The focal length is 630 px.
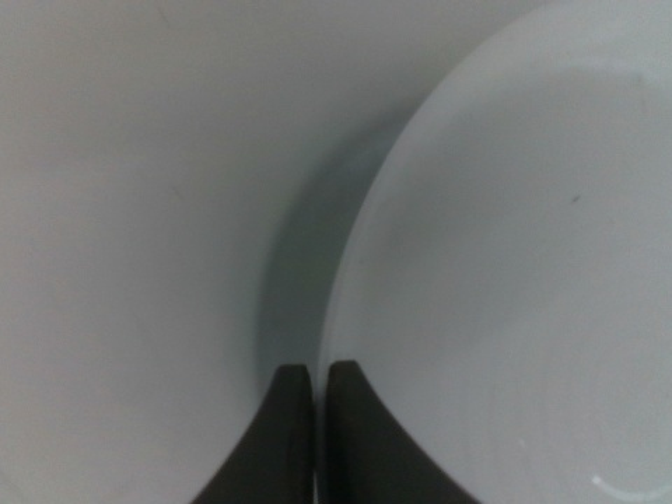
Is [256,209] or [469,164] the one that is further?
[256,209]

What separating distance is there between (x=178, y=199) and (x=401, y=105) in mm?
93

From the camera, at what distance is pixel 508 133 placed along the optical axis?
15.2 centimetres

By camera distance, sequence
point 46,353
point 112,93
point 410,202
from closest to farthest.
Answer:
point 410,202 → point 46,353 → point 112,93

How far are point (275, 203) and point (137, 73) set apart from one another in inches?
2.57

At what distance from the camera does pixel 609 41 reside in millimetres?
160

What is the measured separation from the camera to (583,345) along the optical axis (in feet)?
0.513

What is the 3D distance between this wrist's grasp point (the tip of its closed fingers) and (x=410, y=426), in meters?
0.031

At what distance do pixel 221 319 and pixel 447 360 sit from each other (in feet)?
0.287

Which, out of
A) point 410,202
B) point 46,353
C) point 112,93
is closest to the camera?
point 410,202

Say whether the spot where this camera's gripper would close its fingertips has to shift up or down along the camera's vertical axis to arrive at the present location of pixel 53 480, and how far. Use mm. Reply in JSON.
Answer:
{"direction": "down", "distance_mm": 38}

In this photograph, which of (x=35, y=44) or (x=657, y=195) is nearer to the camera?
(x=657, y=195)

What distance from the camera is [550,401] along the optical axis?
152mm

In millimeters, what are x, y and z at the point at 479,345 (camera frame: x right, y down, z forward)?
(33, 21, 148)

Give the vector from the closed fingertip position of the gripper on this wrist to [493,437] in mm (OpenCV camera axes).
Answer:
(38, 11, 29)

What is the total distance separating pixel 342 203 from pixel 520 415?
10.6cm

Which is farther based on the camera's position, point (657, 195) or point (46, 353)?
point (46, 353)

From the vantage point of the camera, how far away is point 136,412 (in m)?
0.199

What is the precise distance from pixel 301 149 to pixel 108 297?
85mm

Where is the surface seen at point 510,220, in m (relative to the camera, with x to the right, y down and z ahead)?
(0.041, -0.007, 0.152)

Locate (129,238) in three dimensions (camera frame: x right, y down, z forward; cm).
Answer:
(-6.9, -0.4, 20.7)

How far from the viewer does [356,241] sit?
5.87 inches

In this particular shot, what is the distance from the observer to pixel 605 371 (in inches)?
6.21

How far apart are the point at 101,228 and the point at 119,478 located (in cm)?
7.9

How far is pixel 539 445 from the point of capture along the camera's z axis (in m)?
0.151

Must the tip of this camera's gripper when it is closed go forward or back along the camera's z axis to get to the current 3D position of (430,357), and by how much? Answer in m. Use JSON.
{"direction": "forward", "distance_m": 0.025}

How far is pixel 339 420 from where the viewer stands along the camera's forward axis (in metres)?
0.096
